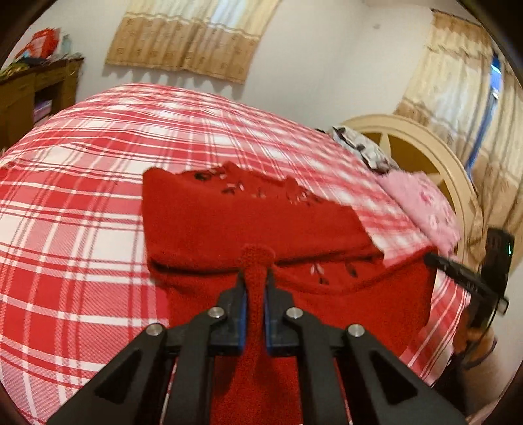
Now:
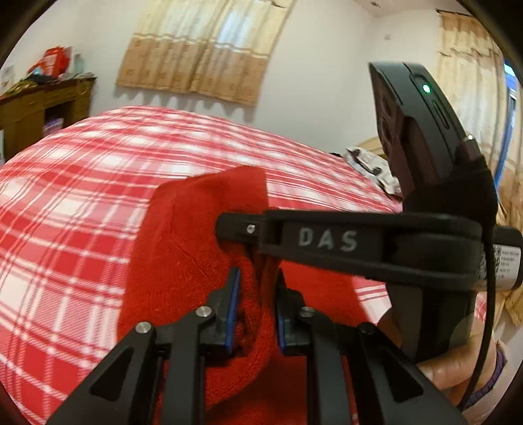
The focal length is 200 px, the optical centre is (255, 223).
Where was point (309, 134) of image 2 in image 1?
[294, 111]
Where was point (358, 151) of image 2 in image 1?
[343, 129]
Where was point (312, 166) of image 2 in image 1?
[307, 141]
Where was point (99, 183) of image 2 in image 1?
[158, 149]
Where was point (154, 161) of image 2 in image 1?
[193, 132]
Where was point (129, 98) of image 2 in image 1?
[118, 76]
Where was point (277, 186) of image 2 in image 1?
[291, 156]
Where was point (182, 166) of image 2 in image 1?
[220, 138]
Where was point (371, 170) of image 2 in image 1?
[355, 146]
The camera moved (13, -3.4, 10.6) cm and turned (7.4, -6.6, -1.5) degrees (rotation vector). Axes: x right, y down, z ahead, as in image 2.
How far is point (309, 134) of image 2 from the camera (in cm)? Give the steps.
Same point in image 1: (294, 111)
Lens distortion: too large to triangulate
Estimated depth ~ 208.4 cm
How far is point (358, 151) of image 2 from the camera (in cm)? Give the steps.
Same point in image 1: (343, 129)
Lens distortion: too large to triangulate
Estimated depth ~ 123.4 cm
